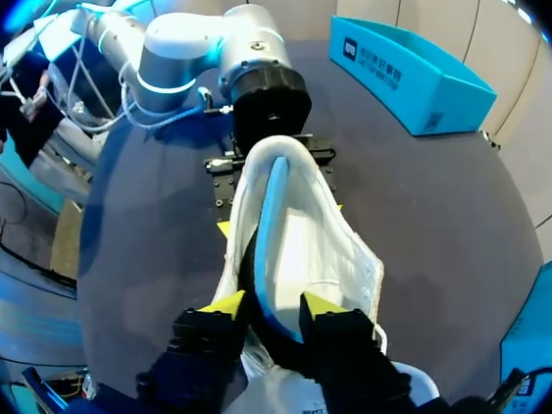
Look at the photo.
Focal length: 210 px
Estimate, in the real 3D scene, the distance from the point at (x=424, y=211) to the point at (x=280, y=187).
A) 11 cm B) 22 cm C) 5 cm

B)

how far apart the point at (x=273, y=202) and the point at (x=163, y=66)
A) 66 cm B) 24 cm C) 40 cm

B)

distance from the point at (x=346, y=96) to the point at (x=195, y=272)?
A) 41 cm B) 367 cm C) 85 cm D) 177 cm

A)

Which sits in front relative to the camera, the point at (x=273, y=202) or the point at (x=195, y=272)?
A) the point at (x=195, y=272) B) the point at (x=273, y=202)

B)

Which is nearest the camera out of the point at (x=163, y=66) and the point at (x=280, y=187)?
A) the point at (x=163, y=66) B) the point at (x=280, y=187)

B)

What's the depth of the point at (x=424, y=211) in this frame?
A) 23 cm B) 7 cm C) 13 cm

A)

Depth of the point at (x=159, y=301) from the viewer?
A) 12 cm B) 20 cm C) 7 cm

B)

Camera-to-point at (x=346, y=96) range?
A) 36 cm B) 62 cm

A)

